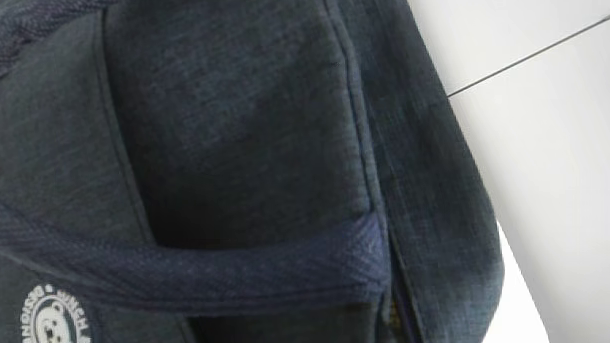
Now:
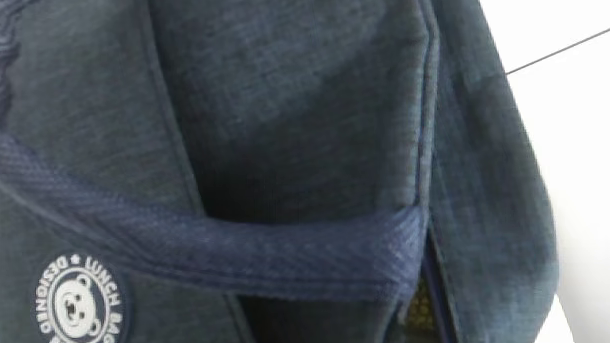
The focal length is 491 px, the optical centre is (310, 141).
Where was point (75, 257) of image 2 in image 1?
[49, 286]
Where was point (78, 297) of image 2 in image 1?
[54, 323]
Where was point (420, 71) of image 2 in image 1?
[346, 91]
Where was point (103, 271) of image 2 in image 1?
[71, 298]
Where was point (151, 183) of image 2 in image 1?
[111, 211]
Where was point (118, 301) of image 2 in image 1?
[86, 325]
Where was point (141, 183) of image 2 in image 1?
[102, 211]
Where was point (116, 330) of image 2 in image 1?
out of view
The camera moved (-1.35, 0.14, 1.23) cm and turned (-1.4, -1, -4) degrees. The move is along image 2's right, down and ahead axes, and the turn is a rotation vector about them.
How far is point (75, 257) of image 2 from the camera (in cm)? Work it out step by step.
Match in image 1: (49, 286)
Lens distortion: small
Without the rotation = (49, 286) rotated by (1.4, 1, 4) degrees = (53, 254)
Parallax in x = 53 - 75 = -22 px
Pixels from centre = 53 - 310 = -257 px
Depth = (focal length * move right - pixels from centre * move ahead) / parallax = (491 * (-1.35) - (-257) * 1.23) / (-22) = (-662.85 - (-316.11)) / (-22) = -346.74 / (-22) = 15.8 cm
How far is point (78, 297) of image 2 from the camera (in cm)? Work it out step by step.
Match in image 1: (54, 323)
Lens distortion: small
Without the rotation = (54, 323) rotated by (1.4, 1, 4) degrees = (55, 290)
Parallax in x = 55 - 78 = -23 px
Pixels from centre = 55 - 310 = -255 px
Depth = (focal length * move right - pixels from centre * move ahead) / parallax = (491 * (-1.35) - (-255) * 1.23) / (-23) = (-662.85 - (-313.65)) / (-23) = -349.2 / (-23) = 15.2 cm
